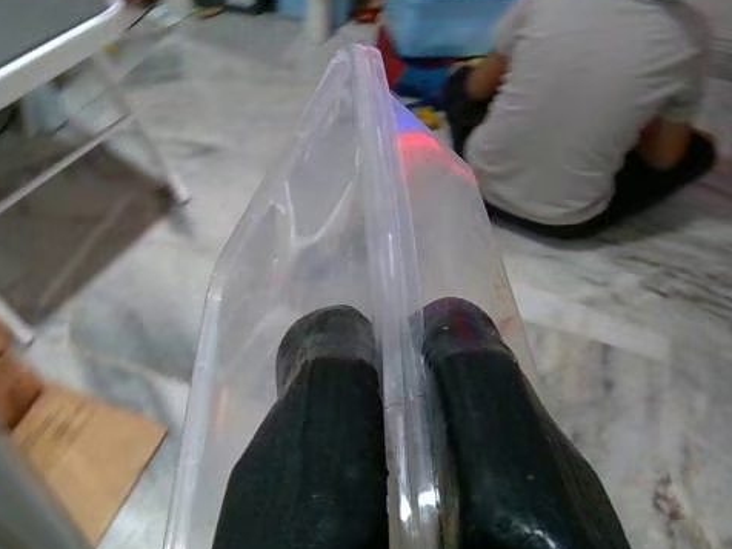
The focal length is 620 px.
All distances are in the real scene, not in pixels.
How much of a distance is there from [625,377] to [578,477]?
1.073 meters

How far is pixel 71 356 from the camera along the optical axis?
0.976m

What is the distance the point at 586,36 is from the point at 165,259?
0.808 meters

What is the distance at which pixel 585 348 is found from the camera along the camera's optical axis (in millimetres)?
1079

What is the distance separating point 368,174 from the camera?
110mm

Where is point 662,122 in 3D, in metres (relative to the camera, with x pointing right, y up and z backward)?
(0.525, 0.270, -1.130)

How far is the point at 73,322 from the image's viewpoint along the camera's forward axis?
101.7cm

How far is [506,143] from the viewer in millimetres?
1126

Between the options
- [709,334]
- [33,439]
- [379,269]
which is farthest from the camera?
[709,334]

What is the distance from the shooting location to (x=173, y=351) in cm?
99.8

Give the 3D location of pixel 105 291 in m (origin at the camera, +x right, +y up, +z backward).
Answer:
(-0.455, -0.030, -1.065)

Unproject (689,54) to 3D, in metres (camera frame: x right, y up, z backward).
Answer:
(0.517, 0.351, -1.021)

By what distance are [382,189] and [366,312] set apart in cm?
2.5

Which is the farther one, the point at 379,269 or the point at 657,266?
the point at 657,266

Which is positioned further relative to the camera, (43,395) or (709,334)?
(709,334)

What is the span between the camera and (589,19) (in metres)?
1.008

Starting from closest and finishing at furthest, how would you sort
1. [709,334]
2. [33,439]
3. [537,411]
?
[537,411], [33,439], [709,334]

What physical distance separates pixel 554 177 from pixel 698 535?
23.99 inches

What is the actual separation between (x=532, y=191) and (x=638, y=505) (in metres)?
0.558

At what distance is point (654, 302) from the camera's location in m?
1.167

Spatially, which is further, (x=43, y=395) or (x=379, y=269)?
(x=43, y=395)

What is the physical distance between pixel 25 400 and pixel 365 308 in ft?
3.169

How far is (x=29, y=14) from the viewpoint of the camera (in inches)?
35.24
